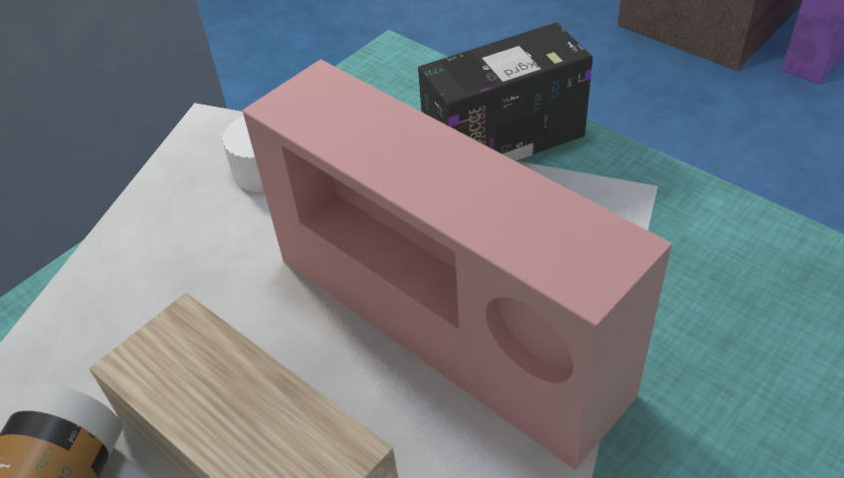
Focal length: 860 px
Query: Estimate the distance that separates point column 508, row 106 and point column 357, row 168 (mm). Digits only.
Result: 161
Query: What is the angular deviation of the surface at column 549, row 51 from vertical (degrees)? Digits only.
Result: 90
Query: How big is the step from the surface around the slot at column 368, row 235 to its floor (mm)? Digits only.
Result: 28
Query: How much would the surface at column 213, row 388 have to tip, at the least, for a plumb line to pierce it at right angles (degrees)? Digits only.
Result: 0
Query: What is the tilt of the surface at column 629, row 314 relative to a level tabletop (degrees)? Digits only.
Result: 90
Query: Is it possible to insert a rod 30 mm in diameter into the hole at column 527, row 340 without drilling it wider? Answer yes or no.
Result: Yes
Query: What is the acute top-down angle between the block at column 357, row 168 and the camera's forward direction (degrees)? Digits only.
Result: 44
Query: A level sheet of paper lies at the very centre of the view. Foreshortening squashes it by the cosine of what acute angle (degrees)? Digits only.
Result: 43
